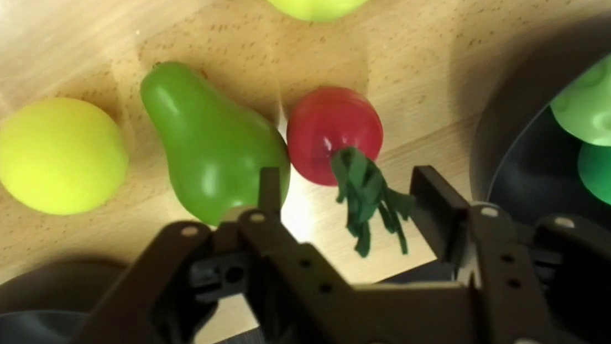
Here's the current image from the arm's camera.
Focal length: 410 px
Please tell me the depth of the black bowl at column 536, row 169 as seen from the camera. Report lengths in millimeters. 271 millimeters
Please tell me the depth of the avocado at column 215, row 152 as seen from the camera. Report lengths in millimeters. 185 millimeters
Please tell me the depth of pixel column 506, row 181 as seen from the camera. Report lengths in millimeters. 272 millimeters
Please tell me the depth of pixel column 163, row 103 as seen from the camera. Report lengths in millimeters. 192 millimeters
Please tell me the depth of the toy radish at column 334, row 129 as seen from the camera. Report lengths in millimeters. 192 millimeters
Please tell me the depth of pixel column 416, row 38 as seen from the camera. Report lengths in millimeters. 224 millimeters
